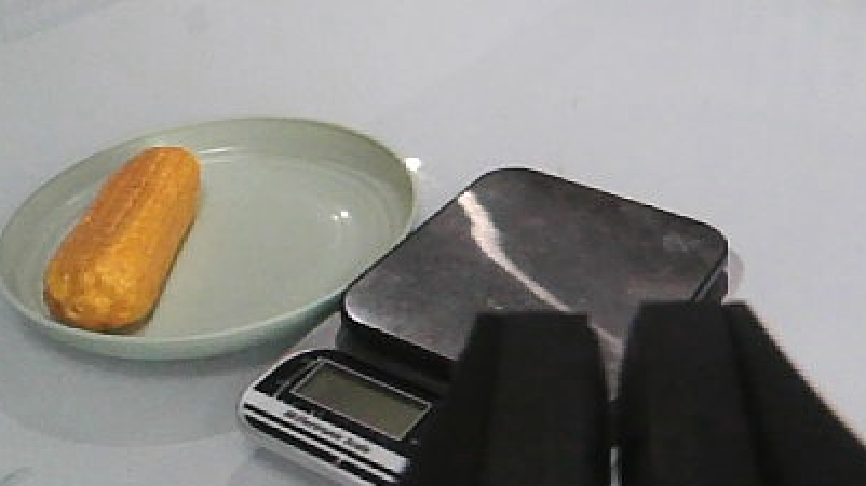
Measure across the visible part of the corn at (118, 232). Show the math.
Physical size ~ 4.5 cm
Edges: (85, 215), (173, 260)
Size in the image = sqrt((173 - 85)**2 + (260 - 215)**2) = 99 px
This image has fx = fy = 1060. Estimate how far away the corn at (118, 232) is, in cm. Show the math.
Distance from the camera = focal length * physical size / size in the image = 1060 * 4.5 / 99 = 48.2 cm
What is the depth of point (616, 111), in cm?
69.3
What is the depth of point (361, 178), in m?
0.587
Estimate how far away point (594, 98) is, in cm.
70.9
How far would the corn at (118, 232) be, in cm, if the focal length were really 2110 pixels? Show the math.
Distance from the camera = focal length * physical size / size in the image = 2110 * 4.5 / 99 = 95.9 cm
